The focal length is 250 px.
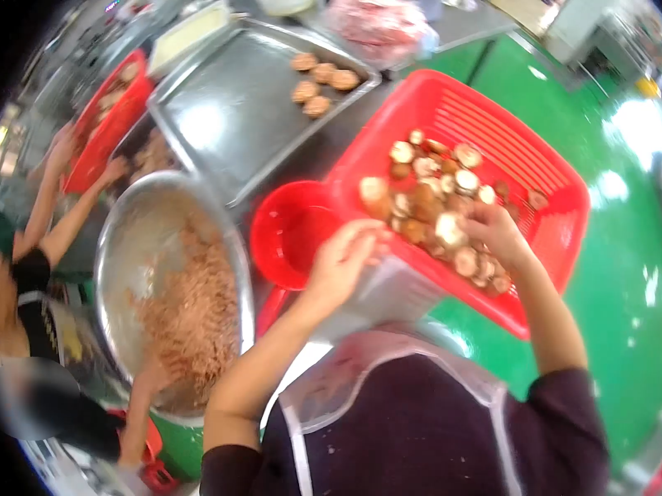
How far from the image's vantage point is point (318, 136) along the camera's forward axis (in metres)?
0.55

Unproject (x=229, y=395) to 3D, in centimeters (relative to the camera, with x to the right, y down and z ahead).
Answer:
(-12.8, 17.3, 25.1)

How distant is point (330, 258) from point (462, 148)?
0.45 m

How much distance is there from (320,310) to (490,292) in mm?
367

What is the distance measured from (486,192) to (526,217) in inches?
5.81

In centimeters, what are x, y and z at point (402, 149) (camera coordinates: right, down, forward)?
(14.8, -21.1, 49.7)

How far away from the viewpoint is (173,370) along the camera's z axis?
430 millimetres

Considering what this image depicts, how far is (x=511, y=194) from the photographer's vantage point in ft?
1.61

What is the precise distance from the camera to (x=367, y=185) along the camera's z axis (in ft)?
1.48

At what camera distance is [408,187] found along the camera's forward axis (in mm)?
505

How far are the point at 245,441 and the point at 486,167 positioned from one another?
0.68 meters

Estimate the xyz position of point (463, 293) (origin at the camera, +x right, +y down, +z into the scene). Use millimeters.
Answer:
(213, 74, 367)

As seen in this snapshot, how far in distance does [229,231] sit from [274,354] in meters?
0.21

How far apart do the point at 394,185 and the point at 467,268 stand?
22.7 cm

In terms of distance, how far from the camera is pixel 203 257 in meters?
0.55

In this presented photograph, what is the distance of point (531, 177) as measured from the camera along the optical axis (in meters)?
0.44

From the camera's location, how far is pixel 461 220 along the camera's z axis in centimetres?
32.0

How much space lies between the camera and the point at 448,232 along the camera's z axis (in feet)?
1.07
